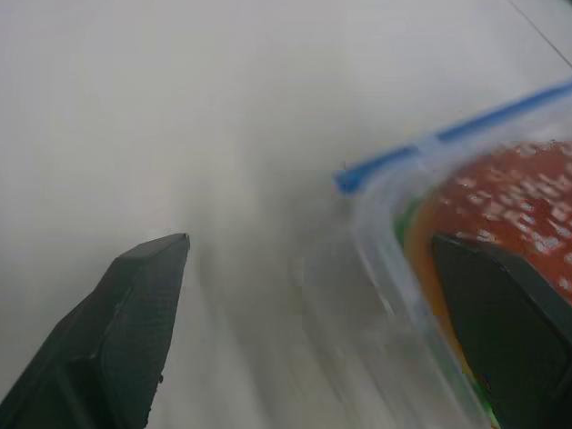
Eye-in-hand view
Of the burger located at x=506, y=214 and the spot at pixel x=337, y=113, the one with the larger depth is the spot at pixel x=337, y=113.
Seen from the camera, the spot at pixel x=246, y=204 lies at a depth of 12.6 cm.
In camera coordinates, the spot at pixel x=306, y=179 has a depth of 13.5 cm.
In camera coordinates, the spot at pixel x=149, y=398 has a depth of 7.1 cm.
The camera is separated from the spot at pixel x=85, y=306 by 6.2 cm.
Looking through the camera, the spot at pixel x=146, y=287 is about 7.2 cm away.
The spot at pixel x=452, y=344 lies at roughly 10.4 cm from the camera.
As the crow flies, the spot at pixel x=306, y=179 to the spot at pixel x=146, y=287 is 7.8 cm.
